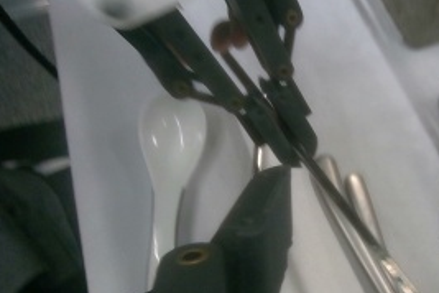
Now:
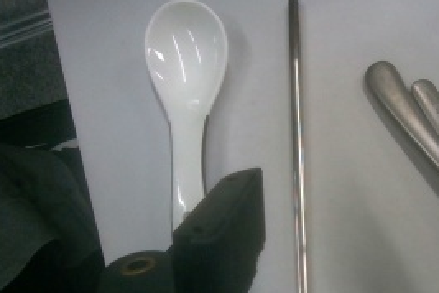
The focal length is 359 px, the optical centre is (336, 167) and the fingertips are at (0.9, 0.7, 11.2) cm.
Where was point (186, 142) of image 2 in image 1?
[165, 207]
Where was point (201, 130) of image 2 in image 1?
[178, 199]
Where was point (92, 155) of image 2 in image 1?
[86, 206]
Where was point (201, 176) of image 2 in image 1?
[174, 235]
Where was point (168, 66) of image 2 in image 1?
[156, 145]
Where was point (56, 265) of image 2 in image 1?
[39, 286]
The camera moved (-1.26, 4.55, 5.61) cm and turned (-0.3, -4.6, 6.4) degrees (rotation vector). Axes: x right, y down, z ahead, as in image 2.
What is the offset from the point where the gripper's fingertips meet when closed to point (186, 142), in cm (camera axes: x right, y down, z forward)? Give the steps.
Match in image 1: (165, 207)
Lens distortion: small
Corrected for the turn = (165, 207) rotated by (0.3, 4.6, -6.4) degrees = (204, 220)
Shift in y = 220 - 142 = 78 px
Pixels from centre = 220 - 167 = 53 px
Depth = (focal length * move down - pixels from centre * move ahead) / shift = (359 * 4.55 - 53 * 5.61) / 78 = (1633.45 - 297.33) / 78 = 1336.12 / 78 = 17.1 cm
Right of the camera = (x - centre x) * depth / focal length = (186 - 336) * 17.1 / 359 = -7.1 cm
Down from the camera = (y - centre y) * depth / focal length = (142 - 167) * 17.1 / 359 = -1.2 cm
From the fingertips = (right, down, depth) - fingertips = (-7.1, -1.2, 17.1) - (0.9, 0.7, 11.2) = (-8.0, -1.9, 5.9) cm
Between the fingers? no
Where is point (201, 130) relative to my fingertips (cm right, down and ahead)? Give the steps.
Match in image 1: (178, 199)
Lens distortion: small
Corrected for the turn = (178, 199) rotated by (0.3, 4.6, -6.4) degrees = (216, 211)
Shift in y = 211 - 130 = 81 px
Pixels from centre = 211 - 167 = 44 px
Depth = (focal length * move down - pixels from centre * move ahead) / shift = (359 * 4.55 - 44 * 5.61) / 81 = (1633.45 - 246.84) / 81 = 1386.61 / 81 = 17.1 cm
Right of the camera = (x - centre x) * depth / focal length = (201 - 336) * 17.1 / 359 = -6.4 cm
Down from the camera = (y - centre y) * depth / focal length = (130 - 167) * 17.1 / 359 = -1.8 cm
From the fingertips = (right, down, depth) - fingertips = (-6.4, -1.8, 17.1) - (0.9, 0.7, 11.2) = (-7.3, -2.5, 5.9) cm
Between the fingers? no
